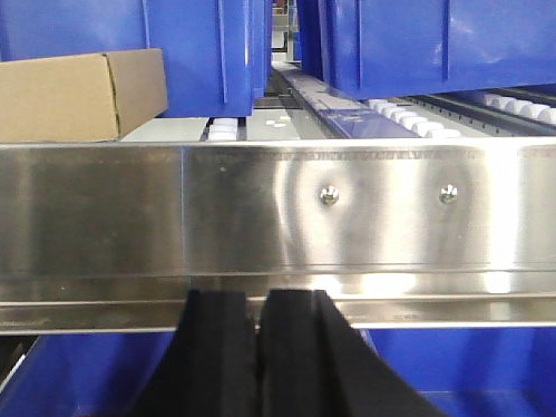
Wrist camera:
Query: does the cardboard box at column 29, row 97 sit further than 20 cm away from the lens
Answer in JSON.
Result: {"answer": true}
Query: What depth would a depth sensor at the camera report for the point at column 386, row 45 in centimeters? No need to be exact. Answer in JSON.
Result: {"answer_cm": 63}
Query: Give the pixel coordinates of a rail. Answer in JSON.
Result: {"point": [230, 206]}
Query: Depth of the point at column 452, row 253 from the viewer in centimeters? No need to be exact. Answer in JSON.
Result: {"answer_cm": 27}
